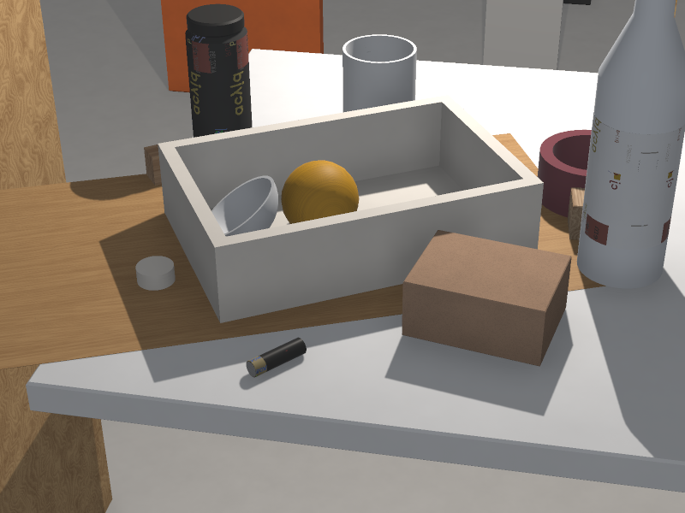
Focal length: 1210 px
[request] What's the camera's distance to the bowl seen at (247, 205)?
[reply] 114.6 centimetres
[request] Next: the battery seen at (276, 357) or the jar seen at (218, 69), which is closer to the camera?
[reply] the battery
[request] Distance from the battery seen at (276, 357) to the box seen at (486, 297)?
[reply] 17.3 centimetres
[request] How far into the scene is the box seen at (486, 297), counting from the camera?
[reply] 95.7 centimetres
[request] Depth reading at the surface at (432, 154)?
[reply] 124.3 centimetres
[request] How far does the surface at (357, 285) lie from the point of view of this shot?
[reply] 105.3 centimetres
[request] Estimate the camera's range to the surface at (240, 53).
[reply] 122.1 centimetres
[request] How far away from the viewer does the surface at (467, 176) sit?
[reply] 119.2 centimetres
